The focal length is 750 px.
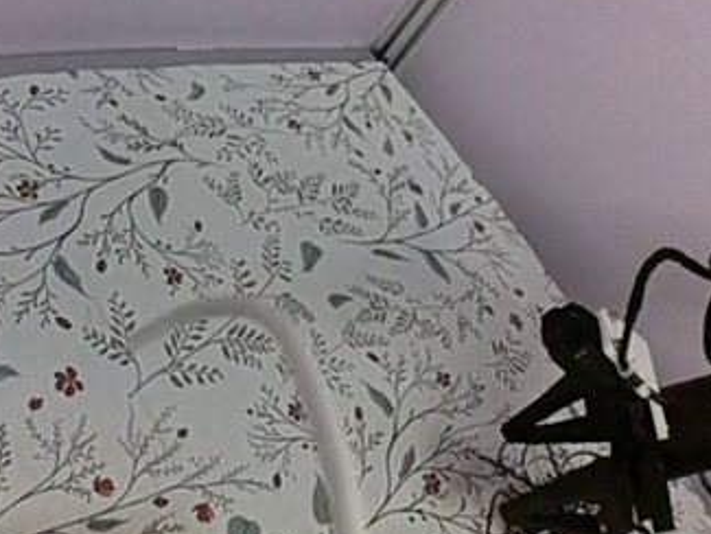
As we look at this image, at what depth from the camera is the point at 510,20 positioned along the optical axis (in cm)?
75.2

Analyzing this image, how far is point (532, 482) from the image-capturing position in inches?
21.11

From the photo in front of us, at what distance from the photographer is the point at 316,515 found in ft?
1.36

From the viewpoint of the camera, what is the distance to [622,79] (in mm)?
693

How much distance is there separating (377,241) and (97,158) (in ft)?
0.76

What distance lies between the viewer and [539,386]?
609 millimetres

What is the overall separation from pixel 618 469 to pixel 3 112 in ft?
1.45

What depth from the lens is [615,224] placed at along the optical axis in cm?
73.0

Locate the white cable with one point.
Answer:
[329,447]

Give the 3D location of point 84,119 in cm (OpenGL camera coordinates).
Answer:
(-18.8, 10.3, -48.9)

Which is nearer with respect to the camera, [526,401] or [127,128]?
[127,128]

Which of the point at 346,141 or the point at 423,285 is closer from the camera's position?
the point at 423,285

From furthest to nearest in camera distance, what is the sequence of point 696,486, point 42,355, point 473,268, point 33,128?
point 696,486, point 473,268, point 33,128, point 42,355

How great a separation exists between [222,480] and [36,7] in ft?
1.16

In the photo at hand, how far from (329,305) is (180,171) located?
142 millimetres

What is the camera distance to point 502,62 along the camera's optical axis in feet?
2.53

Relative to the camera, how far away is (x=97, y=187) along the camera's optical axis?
462mm

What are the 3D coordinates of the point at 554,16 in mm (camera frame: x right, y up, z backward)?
(209, 253, -721)
